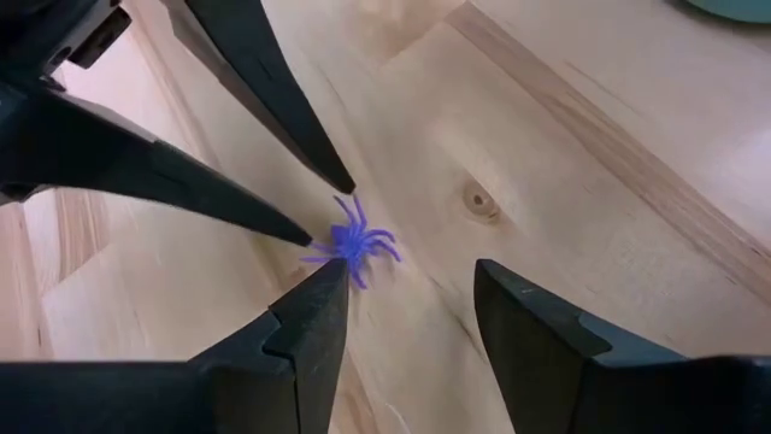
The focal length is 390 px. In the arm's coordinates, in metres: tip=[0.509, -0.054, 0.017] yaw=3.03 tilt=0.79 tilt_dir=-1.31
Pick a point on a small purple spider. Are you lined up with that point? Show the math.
Small purple spider: pixel (357, 240)
Spot straight below the gripper: (432, 290)
Error right in the picture ≈ -0.025 m
Error up in the picture ≈ 0.018 m
Picture right, in the arm's axes = (cos(yaw), sin(yaw)) = (cos(3.03), sin(3.03)) = (-0.994, 0.111)
Picture up, in the arm's axes = (-sin(yaw), cos(yaw)) = (-0.111, -0.994)
Move = error right * picture right + error up * picture up = -0.025 * (-0.994, 0.111) + 0.018 * (-0.111, -0.994) = (0.023, -0.021) m
New position = tip + move = (0.509, -0.054) + (0.023, -0.021) = (0.532, -0.075) m
Length of the move = sqrt(0.023^2 + (-0.021)^2) = 0.031 m
Lined up (within 0.02 m)? 0.031 >= 0.02, so no
